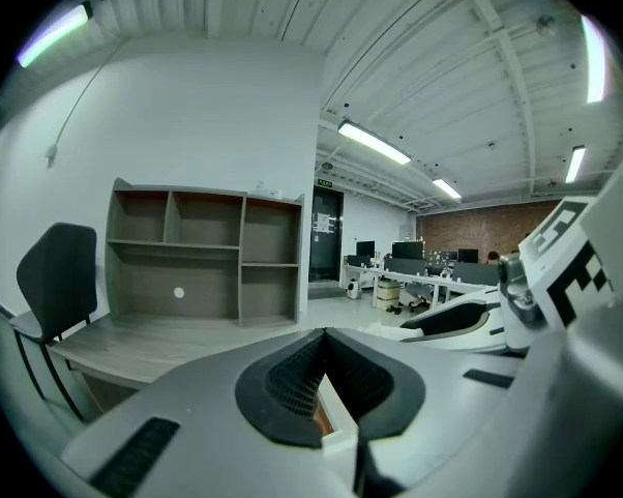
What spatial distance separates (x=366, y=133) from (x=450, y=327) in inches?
79.82

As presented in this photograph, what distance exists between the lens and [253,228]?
28.82 inches

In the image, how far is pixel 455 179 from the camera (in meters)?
2.583

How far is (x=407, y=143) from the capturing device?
2.006 m

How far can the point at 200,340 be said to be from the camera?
456 mm

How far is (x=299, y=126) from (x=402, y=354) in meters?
1.090

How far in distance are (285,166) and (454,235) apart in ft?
16.653

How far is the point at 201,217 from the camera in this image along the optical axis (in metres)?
0.641

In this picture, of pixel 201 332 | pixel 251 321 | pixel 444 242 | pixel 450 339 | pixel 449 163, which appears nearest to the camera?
pixel 450 339

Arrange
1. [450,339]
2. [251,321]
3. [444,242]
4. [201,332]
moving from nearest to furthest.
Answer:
[450,339] < [201,332] < [251,321] < [444,242]

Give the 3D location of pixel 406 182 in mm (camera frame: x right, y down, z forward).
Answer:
(2247, -1606, 3216)

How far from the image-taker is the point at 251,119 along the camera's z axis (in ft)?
2.298

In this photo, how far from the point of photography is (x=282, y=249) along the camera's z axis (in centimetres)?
78.5

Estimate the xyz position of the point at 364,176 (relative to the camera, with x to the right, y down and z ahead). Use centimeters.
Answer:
(111.6, -154.7, 303.6)

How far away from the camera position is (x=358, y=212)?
3.956 m

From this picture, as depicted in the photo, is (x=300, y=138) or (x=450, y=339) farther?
(x=300, y=138)

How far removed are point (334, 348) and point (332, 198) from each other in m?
4.107

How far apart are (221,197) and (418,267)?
2.482 m

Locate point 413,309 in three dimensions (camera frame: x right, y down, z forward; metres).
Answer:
(1.968, 1.167, 2.565)

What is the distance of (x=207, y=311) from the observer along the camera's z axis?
648 mm

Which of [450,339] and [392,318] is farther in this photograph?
[392,318]

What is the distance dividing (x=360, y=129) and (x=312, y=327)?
1.947m

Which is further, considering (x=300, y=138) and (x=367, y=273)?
(x=367, y=273)
